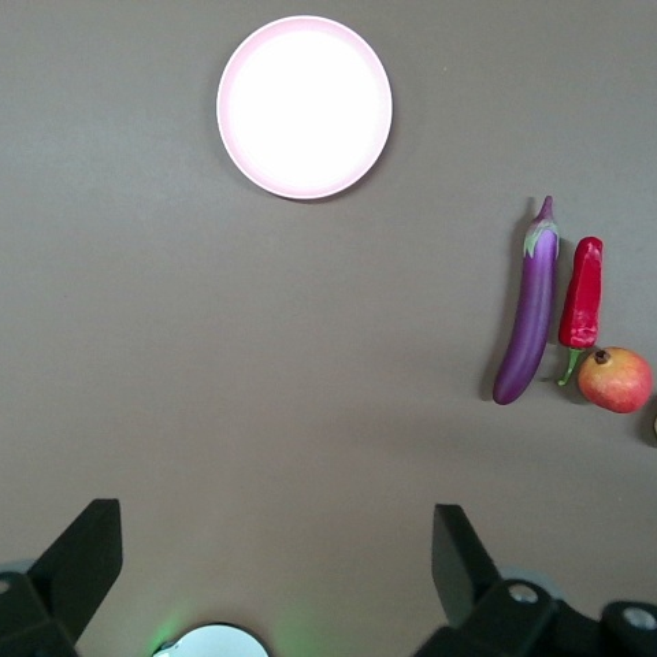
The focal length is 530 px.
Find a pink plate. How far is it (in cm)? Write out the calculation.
Pixel: (304, 95)
Opposite edges: (216, 107), (390, 107)
Size in pixels = 390 - 216 = 174 px
Physical size ≈ 19.8 cm
Distance from the camera = focal length × physical size / size in pixels = 530 × 19.8 / 174 = 60.3 cm
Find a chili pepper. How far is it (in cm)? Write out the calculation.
Pixel: (578, 327)
Opposite edges: (575, 365), (586, 237)
Size in pixels = √((586 - 575)² + (365 - 237)²) = 128 px
Physical size ≈ 15.7 cm
Distance from the camera = focal length × physical size / size in pixels = 530 × 15.7 / 128 = 65.0 cm
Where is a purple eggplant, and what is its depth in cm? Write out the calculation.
Pixel: (530, 334)
Opposite edges: (512, 401), (552, 212)
Size in pixels = √((552 - 512)² + (401 - 212)²) = 193 px
Physical size ≈ 22.6 cm
Distance from the camera = focal length × physical size / size in pixels = 530 × 22.6 / 193 = 62.1 cm
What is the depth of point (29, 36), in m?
0.610
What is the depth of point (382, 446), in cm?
68.0
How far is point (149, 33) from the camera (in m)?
0.609
